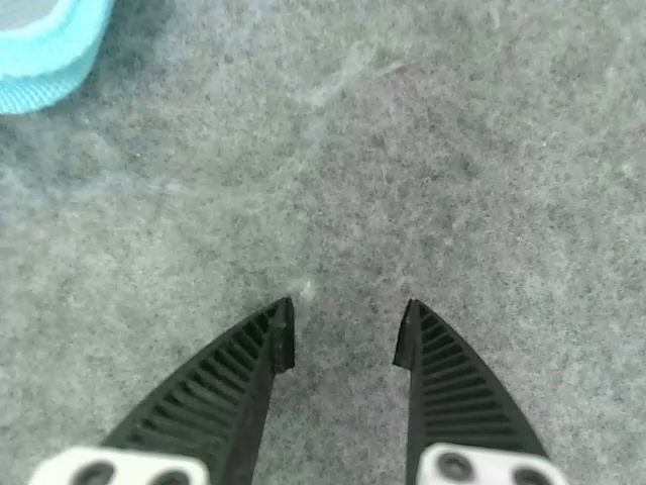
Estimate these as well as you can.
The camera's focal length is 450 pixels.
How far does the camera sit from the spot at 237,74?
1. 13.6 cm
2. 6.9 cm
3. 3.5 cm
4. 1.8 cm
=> 1
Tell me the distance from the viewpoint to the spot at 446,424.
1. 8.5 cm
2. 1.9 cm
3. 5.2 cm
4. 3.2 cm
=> 1
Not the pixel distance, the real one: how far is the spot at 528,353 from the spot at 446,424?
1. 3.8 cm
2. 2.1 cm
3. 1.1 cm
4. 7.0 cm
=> 4
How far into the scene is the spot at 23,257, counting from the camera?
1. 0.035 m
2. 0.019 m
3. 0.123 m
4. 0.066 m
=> 3
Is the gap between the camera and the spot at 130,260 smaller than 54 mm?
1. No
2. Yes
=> 1
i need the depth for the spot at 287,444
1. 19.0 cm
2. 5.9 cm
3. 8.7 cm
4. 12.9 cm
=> 4
